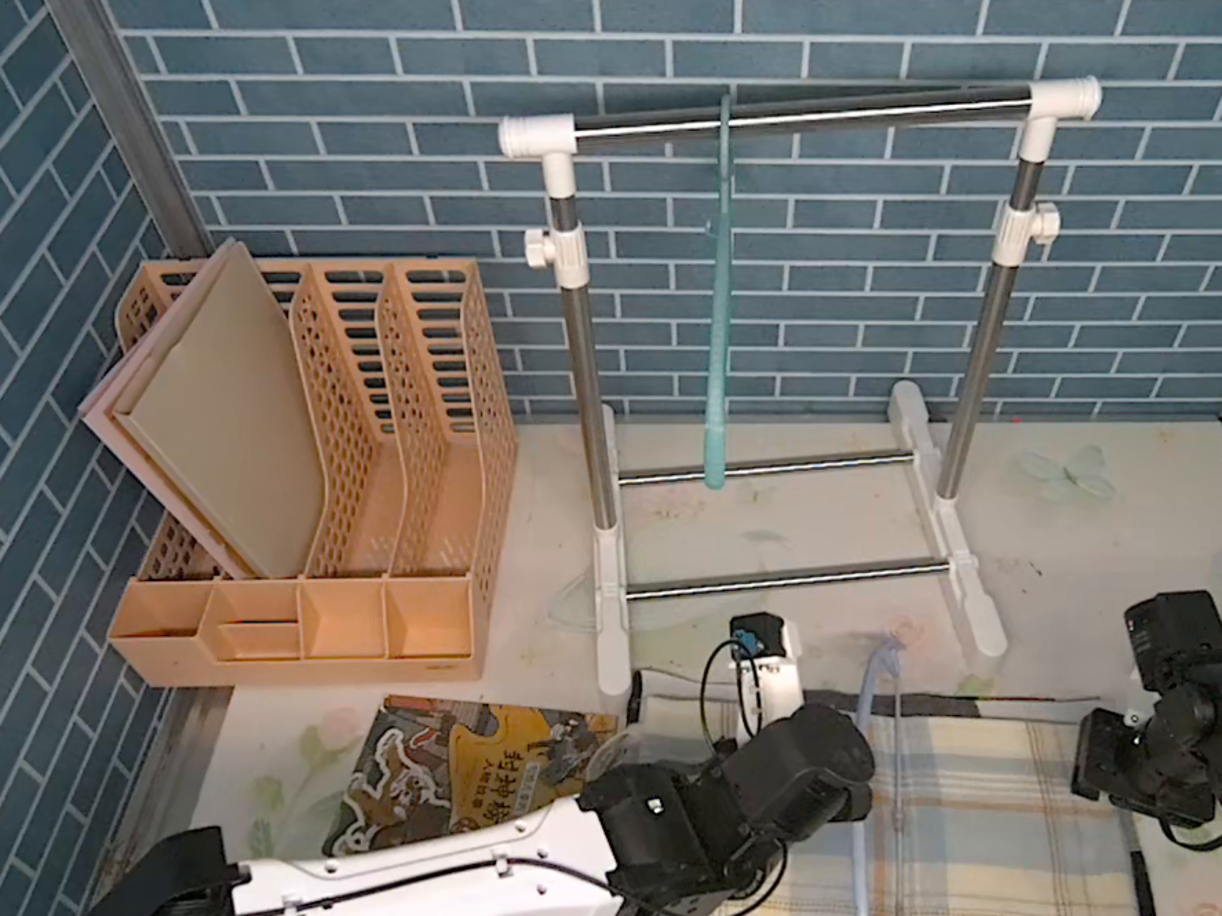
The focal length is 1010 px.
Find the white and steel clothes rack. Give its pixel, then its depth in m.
(674, 526), 1.139 m
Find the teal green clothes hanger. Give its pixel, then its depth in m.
(715, 453), 0.743 m
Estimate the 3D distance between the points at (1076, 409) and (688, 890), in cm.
92.6
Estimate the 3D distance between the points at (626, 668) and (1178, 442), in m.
0.73
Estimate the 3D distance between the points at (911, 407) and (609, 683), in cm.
50.2
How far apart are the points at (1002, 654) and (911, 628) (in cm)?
9.8
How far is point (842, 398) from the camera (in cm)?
125.5
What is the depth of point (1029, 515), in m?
1.16
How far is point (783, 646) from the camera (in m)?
0.69
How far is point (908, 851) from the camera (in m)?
0.87
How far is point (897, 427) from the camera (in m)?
1.21
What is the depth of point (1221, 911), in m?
0.87
